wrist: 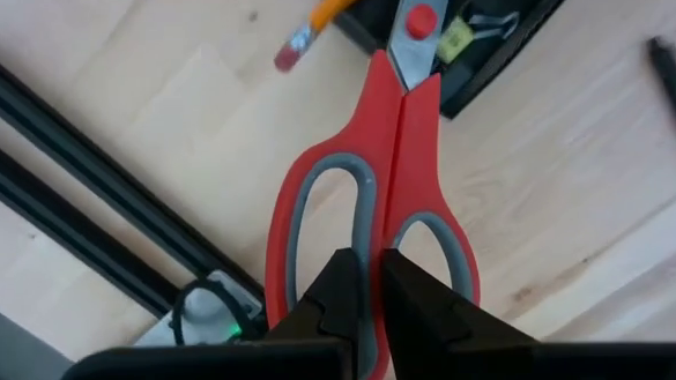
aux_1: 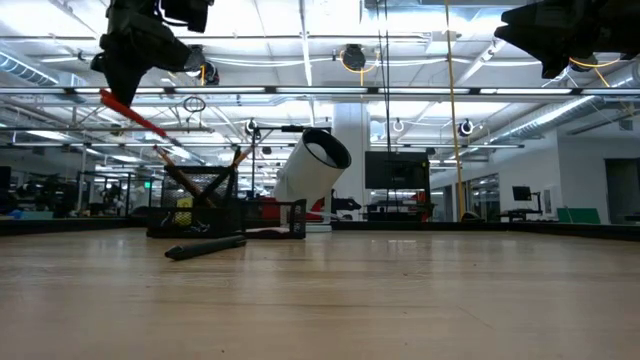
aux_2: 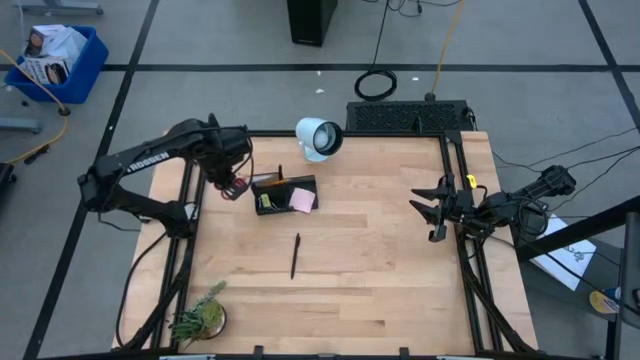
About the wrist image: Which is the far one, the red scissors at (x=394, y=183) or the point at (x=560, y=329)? The point at (x=560, y=329)
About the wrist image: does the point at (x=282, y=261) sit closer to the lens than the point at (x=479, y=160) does Yes
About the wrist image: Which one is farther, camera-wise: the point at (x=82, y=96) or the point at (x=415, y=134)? The point at (x=82, y=96)
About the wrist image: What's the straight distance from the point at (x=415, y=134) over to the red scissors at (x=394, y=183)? 1.7 centimetres
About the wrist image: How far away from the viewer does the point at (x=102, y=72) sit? 25.7 centimetres
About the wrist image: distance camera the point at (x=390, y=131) 11.2 centimetres
